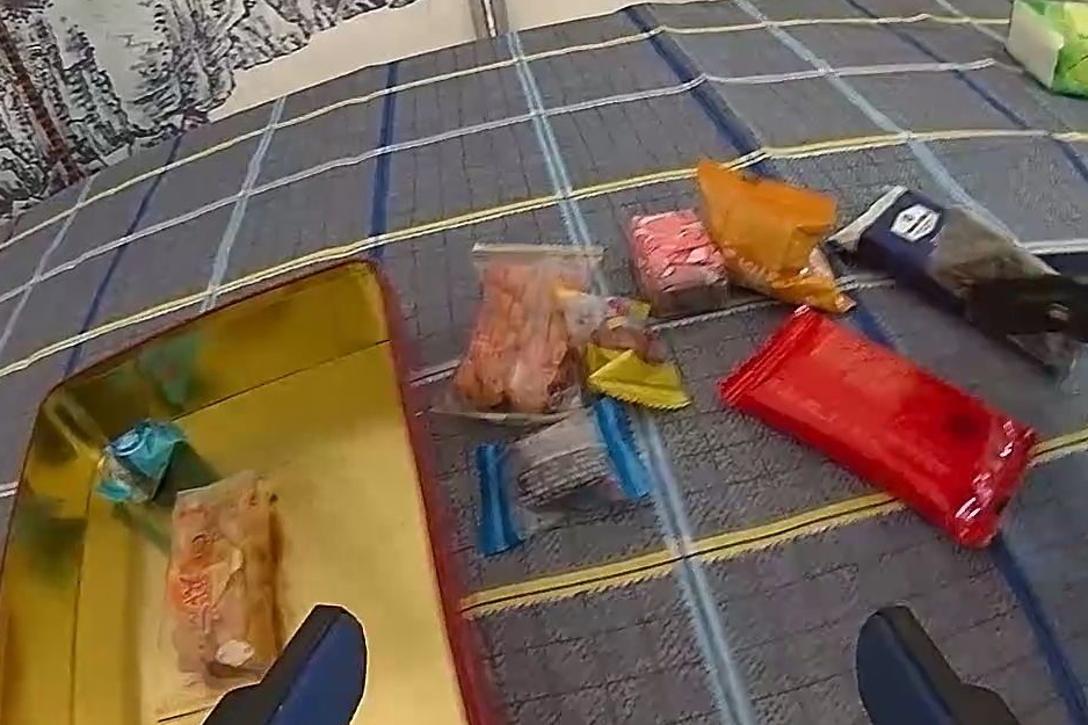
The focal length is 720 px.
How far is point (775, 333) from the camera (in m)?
0.290
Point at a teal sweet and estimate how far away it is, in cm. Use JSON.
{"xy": [137, 452], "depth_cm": 25.1}
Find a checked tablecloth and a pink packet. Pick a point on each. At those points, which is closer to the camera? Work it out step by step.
Checked tablecloth: pixel (731, 678), depth ≈ 20.4 cm
Pink packet: pixel (674, 255), depth ≈ 29.0 cm
Comparison: 20.4 < 29.0
Answer: checked tablecloth
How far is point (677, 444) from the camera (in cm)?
26.0
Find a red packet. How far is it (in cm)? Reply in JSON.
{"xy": [870, 411], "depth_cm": 24.5}
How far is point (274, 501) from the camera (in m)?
0.262
